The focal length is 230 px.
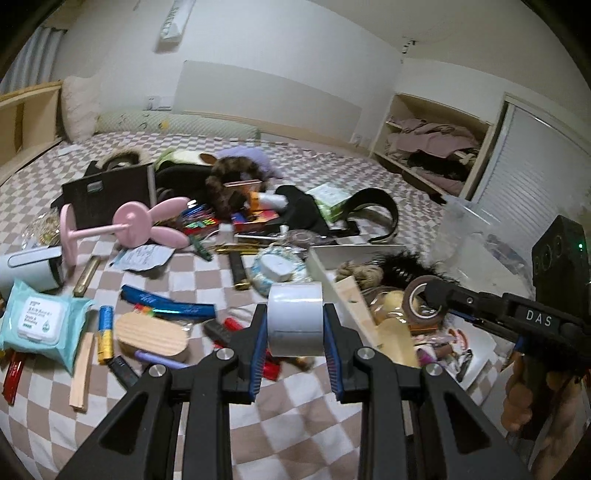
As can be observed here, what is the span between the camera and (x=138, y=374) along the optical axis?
0.567 ft

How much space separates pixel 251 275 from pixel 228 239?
0.371 ft

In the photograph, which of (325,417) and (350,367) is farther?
(325,417)

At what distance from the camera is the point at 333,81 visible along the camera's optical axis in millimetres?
1092

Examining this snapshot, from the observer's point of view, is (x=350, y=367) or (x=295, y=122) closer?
(x=350, y=367)

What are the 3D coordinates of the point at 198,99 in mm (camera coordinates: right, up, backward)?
(-501, 814, -926)

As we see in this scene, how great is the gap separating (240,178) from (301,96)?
1.015 m

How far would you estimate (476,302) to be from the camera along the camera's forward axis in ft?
0.374

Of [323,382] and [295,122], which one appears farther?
[295,122]

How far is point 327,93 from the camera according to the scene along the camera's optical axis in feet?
3.745

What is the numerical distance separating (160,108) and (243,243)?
42.01 inches

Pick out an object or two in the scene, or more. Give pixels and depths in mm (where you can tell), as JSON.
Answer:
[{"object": "white container", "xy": [322, 270], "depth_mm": 328}, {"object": "black box", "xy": [111, 196], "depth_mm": 293}, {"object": "clear plastic bin", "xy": [477, 236]}, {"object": "blue strip", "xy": [166, 303], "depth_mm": 247}, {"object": "pink bunny stand", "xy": [133, 225], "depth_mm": 290}, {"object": "twine ball", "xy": [360, 273], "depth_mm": 357}]

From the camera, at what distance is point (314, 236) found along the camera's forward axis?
38.7cm

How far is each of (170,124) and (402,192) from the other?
1.234 meters

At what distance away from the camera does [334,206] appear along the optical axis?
55.4 cm

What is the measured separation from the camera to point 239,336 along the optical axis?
0.304 feet

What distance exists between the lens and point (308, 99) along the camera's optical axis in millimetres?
1140

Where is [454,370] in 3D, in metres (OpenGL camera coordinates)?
(0.268, -0.193, -0.269)
